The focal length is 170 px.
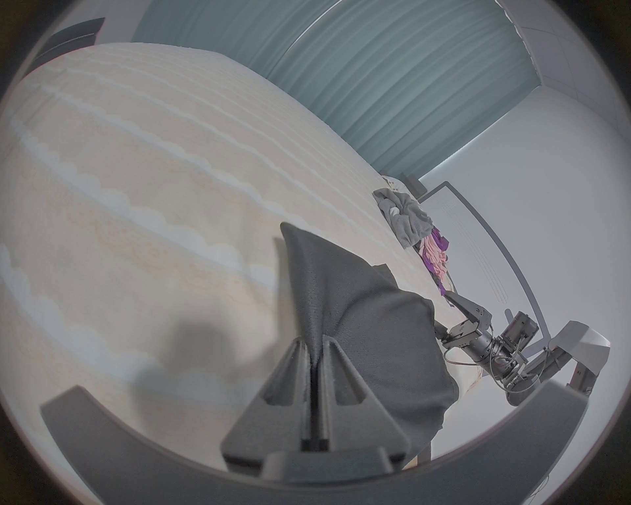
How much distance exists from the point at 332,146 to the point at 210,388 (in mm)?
711

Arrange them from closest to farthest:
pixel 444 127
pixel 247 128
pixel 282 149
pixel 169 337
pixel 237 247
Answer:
1. pixel 169 337
2. pixel 237 247
3. pixel 247 128
4. pixel 282 149
5. pixel 444 127

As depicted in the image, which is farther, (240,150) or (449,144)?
(449,144)

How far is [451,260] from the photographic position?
976 millimetres

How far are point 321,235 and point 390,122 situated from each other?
1.612 metres

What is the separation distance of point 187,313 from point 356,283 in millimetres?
131

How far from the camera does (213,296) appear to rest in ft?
0.285

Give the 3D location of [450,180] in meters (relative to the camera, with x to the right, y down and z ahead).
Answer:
(1.262, -0.672, 1.235)

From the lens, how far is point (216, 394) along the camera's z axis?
0.200ft

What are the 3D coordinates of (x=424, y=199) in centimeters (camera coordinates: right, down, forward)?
(100.1, -48.3, 134.8)

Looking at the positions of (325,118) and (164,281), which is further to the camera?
(325,118)

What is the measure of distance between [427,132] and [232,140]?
181.2 cm

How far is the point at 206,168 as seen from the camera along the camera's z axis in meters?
0.127

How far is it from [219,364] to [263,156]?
22.5cm

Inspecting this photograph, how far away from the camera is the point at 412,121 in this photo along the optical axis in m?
1.132

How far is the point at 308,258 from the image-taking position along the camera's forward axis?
0.125 metres

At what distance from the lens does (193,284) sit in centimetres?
8.2

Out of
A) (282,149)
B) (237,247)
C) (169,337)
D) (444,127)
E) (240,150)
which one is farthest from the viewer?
(444,127)

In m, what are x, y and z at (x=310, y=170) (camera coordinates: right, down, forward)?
(-0.006, -0.145, 0.281)

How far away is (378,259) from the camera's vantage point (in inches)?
10.83

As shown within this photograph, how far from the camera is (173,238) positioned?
8.5 centimetres

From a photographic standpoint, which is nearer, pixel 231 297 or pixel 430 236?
pixel 231 297

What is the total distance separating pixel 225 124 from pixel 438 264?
32.00 inches
